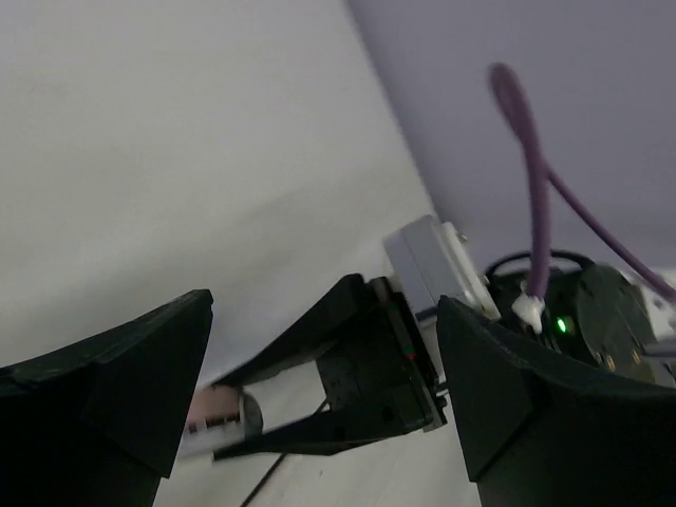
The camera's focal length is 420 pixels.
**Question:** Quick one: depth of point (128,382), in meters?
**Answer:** 0.093 meters from the camera.

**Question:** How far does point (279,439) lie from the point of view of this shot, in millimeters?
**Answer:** 217 millimeters or so.

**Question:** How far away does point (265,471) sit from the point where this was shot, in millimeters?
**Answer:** It's roughly 396 millimeters from the lens.

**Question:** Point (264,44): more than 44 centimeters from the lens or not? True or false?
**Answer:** true

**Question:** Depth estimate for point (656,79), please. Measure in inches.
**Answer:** Somewhere near 23.4 inches.

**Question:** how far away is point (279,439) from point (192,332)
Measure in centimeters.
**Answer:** Somewhere around 11.2 centimeters.

